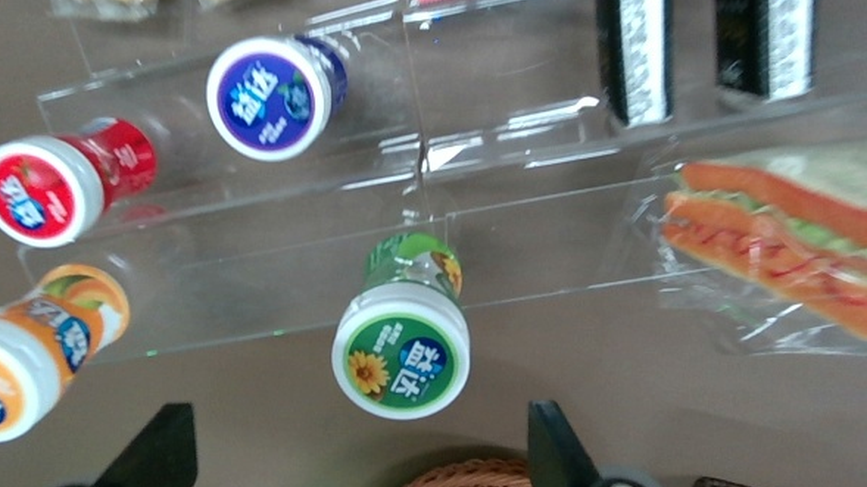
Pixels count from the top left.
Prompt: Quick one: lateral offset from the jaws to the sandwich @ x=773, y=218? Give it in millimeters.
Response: I'd say 156 mm to the right.

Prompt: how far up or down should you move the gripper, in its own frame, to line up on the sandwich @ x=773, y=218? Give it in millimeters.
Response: You'd move 42 mm up.

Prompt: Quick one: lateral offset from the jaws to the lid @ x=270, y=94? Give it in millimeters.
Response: I'd say 50 mm to the left.

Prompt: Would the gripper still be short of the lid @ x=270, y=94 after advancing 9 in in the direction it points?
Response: no

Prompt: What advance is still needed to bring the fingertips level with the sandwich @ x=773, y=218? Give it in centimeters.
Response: The sandwich @ x=773, y=218 is 7.4 cm ahead.

